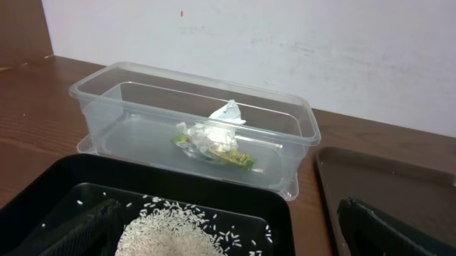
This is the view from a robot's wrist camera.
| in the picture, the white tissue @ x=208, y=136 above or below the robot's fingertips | above |
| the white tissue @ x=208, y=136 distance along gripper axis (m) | 0.180 |
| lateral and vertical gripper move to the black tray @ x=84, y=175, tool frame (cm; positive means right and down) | [-17.9, 10.5] |
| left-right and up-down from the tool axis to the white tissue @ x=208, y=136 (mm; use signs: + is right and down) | [-26, 61] |
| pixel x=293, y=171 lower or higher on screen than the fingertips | higher |
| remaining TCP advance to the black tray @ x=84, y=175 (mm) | 158 |
